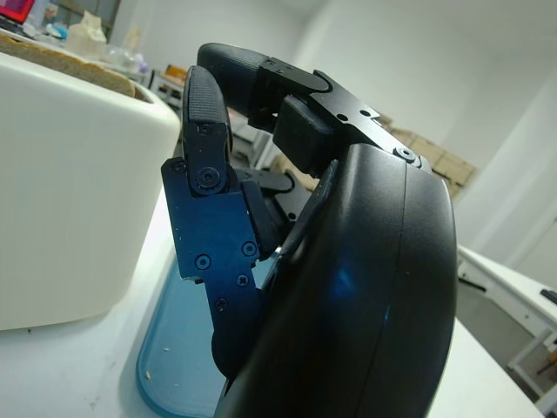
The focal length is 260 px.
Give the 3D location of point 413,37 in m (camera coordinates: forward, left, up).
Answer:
(2.715, -1.490, 1.750)

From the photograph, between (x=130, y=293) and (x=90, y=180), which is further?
(x=130, y=293)

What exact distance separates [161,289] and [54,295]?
88 millimetres

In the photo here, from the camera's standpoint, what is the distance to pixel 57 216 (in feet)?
0.46

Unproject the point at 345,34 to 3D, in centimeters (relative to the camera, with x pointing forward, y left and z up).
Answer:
(268.9, -76.9, 176.0)

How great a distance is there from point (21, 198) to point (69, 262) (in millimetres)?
49

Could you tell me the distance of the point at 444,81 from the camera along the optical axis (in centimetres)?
289.3

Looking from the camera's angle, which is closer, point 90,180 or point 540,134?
point 90,180

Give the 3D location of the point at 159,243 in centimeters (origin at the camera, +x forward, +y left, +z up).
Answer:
(29.7, 12.6, -4.3)

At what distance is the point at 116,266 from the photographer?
0.18 meters

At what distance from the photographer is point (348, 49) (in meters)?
2.74

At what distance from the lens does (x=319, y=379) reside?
51mm

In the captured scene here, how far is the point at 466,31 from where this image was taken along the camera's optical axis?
2696 mm

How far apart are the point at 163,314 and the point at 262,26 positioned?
3257 millimetres

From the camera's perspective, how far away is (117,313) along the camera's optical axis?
20.2 centimetres

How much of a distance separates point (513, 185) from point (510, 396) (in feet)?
10.11

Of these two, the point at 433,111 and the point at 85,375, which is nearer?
the point at 85,375

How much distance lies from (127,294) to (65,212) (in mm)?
107

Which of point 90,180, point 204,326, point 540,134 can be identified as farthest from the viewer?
point 540,134

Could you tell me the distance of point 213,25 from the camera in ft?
9.04

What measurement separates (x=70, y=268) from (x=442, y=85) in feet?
12.09

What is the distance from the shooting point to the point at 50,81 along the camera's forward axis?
108 millimetres

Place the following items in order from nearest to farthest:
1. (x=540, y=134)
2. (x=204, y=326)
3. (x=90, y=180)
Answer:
(x=90, y=180) → (x=204, y=326) → (x=540, y=134)
